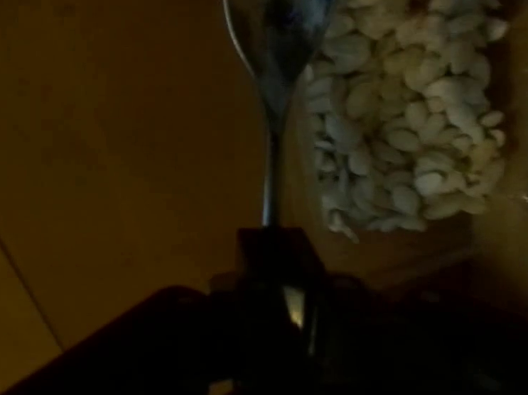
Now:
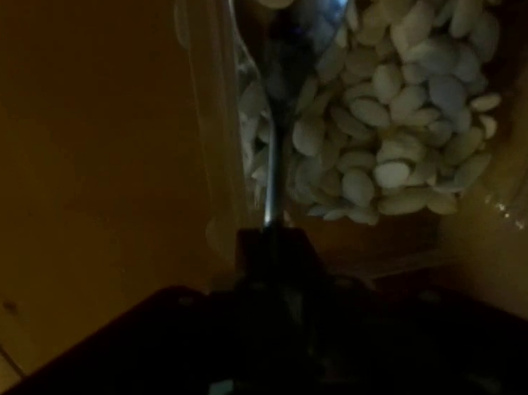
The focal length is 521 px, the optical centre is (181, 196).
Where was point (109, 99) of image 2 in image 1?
[196, 158]
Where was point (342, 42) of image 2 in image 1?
[374, 89]
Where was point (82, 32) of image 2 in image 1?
[176, 108]
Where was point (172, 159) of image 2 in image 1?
[245, 206]
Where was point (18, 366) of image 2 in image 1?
out of view
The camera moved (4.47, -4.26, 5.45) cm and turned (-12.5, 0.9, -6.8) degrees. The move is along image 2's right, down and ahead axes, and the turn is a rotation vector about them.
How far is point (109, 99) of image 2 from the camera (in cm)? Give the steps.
Same point in image 1: (196, 158)
Lens distortion: small
Without the rotation = (196, 158) rotated by (12.5, -0.9, 6.8) degrees = (200, 42)
Disparity in x = 200 - 109 = 91 px
Pixels from centre = 200 - 181 = 19 px
Depth = (focal length * move right - pixels from centre * move ahead) / disparity = (521 * 4.47 - 19 * 5.45) / 91 = (2328.87 - 103.55) / 91 = 2225.32 / 91 = 24.5 cm
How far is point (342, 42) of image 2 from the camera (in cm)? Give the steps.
Same point in image 1: (374, 89)
Lens distortion: small
Without the rotation = (374, 89) rotated by (12.5, -0.9, 6.8) degrees = (396, -10)
Disparity in x = 396 - 342 = 54 px
Pixels from centre = 396 - 181 = 215 px
Depth = (focal length * move right - pixels from centre * move ahead) / disparity = (521 * 4.47 - 215 * 5.45) / 54 = (2328.87 - 1171.75) / 54 = 1157.12 / 54 = 21.4 cm
